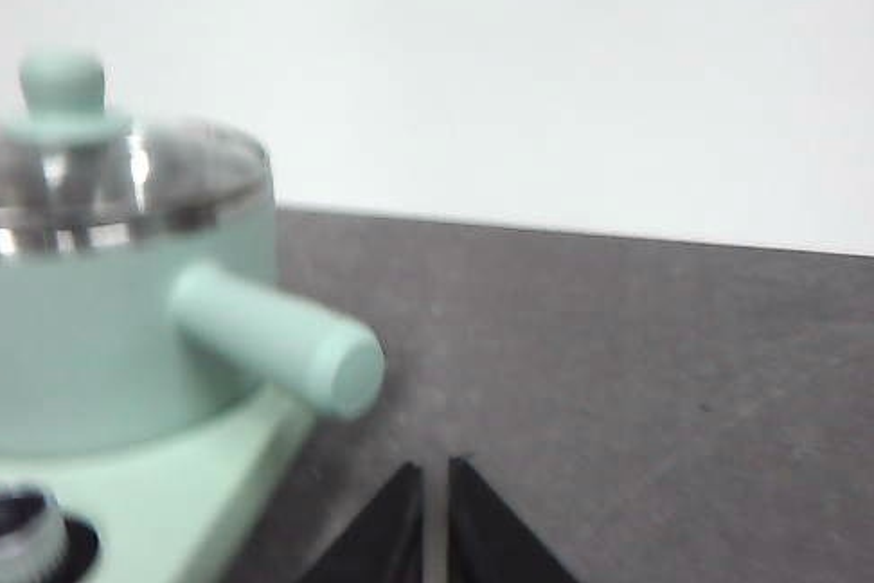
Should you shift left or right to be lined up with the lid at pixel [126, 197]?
left

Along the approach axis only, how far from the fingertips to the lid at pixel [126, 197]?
7.0 inches

